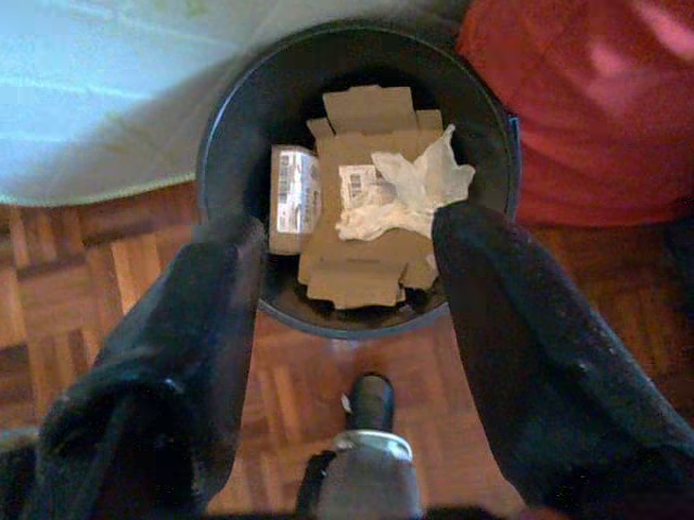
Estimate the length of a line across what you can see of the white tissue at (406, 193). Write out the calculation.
Actual size ≈ 16.0 cm
Opposite edges: (340, 217), (474, 169)
Size in pixels = √((474 − 340)² + (217 − 169)²) = 142 px
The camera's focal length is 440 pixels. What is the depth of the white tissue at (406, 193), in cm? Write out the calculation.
Distance = focal length × actual size / size in pixels = 440 × 16.0 / 142 = 49.6 cm
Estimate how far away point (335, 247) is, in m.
0.507
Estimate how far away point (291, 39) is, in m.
0.393
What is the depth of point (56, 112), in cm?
41.6
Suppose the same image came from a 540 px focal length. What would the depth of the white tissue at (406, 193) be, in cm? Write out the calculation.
Distance = focal length × actual size / size in pixels = 540 × 16.0 / 142 = 60.8 cm
